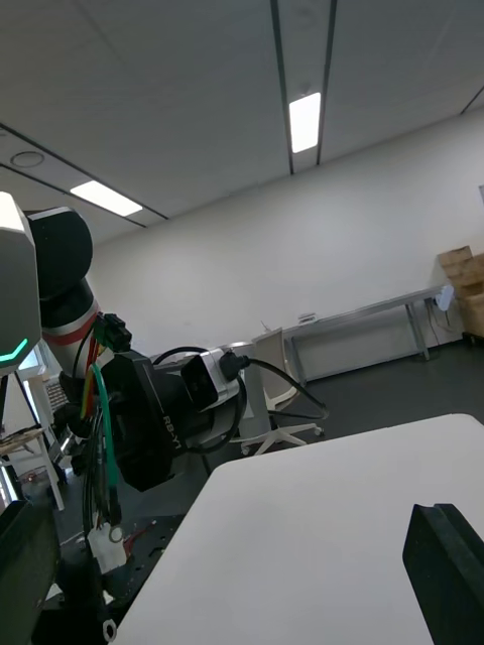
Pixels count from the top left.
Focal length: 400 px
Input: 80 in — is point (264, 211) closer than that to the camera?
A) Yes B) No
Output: B) No
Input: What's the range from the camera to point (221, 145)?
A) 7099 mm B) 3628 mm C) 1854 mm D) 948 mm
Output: B) 3628 mm
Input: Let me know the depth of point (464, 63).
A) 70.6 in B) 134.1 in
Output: B) 134.1 in
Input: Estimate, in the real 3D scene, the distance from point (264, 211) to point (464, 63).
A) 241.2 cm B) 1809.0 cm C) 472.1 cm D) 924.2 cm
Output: A) 241.2 cm
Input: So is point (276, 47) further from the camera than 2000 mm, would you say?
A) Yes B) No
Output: A) Yes
